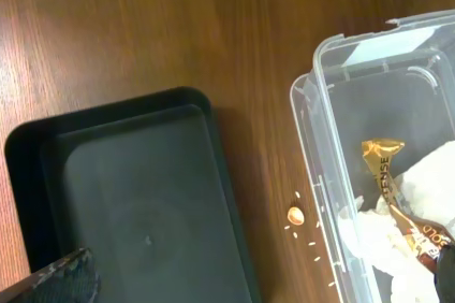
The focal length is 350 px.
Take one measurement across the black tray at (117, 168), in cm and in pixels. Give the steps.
Physical size: about 19.0 cm
Opposite edges: (28, 255), (235, 207)
Size in the image = sqrt((235 - 28)^2 + (255 - 207)^2) = 212 px
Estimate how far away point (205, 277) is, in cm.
35.3
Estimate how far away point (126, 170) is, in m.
0.35
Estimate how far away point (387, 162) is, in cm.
36.2
